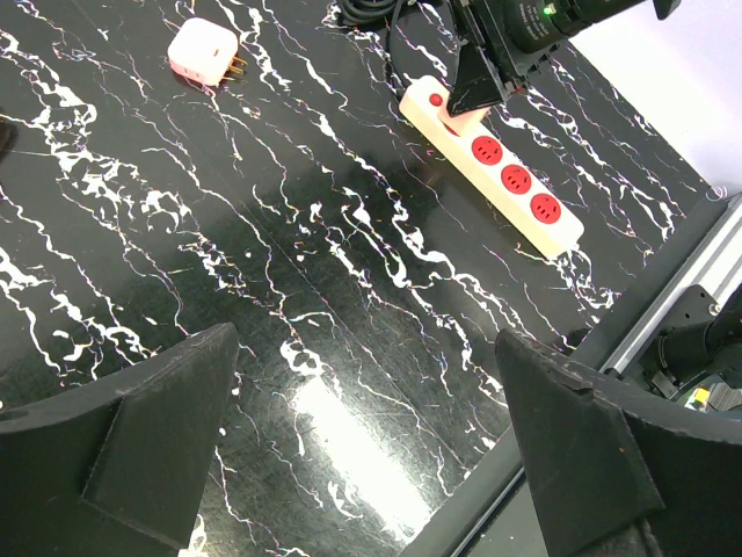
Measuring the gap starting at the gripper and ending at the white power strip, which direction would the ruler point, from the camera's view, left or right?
Right.
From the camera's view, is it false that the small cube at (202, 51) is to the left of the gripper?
No.
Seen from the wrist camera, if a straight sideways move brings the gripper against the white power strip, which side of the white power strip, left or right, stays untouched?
Right.
